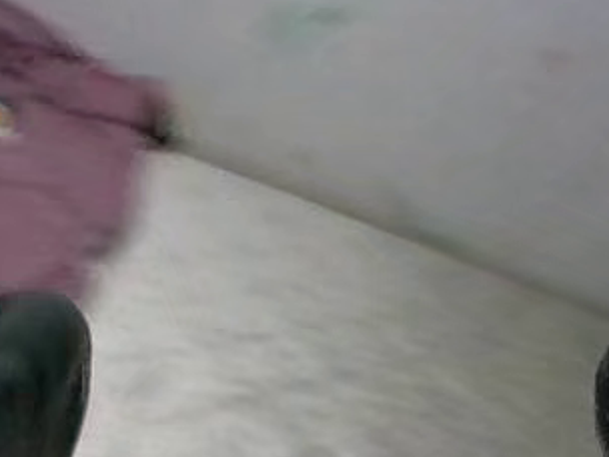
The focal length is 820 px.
[request] Estimate how far from the lens the surface at column 73, row 265 is. I need it in centimetres. No need to be exact. Answer in a sentence.
[reply] The surface at column 73, row 265 sits about 88 centimetres away.
[request] Estimate how far from the lens the surface at column 209, row 299 is. I need it in centimetres. No need to be exact. Answer in a sentence.
[reply] The surface at column 209, row 299 sits about 97 centimetres away.
[request] Estimate how far from the lens the surface at column 189, row 363 is. I need it in centimetres. No need to be exact. Answer in a sentence.
[reply] The surface at column 189, row 363 sits about 84 centimetres away.
[request] Estimate how far from the lens the surface at column 25, row 235 is. I need it in centimetres. No need to be exact. Answer in a sentence.
[reply] The surface at column 25, row 235 sits about 89 centimetres away.
[request] Estimate how far from the lens the surface at column 21, row 187 is. I need it in centimetres. No need to be exact. Answer in a sentence.
[reply] The surface at column 21, row 187 sits about 98 centimetres away.
